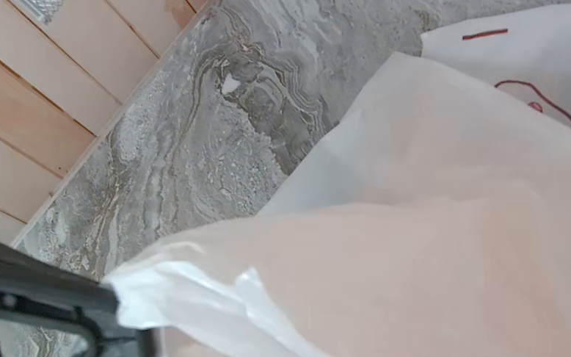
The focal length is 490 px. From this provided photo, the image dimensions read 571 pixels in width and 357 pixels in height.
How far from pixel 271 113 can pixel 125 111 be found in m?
0.185

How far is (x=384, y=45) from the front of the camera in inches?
15.29

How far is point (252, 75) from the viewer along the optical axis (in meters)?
0.444

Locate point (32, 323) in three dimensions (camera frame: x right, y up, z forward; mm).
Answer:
(-58, -31, 105)

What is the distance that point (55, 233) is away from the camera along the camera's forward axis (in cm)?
47.9

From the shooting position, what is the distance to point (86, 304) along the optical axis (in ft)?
0.339

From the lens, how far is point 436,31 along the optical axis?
0.341 m

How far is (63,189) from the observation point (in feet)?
1.652

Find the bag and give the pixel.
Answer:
[559, 322]

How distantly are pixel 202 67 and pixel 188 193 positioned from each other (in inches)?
5.11

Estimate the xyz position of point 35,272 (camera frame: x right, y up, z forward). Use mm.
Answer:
(-57, -20, 106)

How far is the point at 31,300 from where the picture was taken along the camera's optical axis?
0.353 feet

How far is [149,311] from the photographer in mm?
102
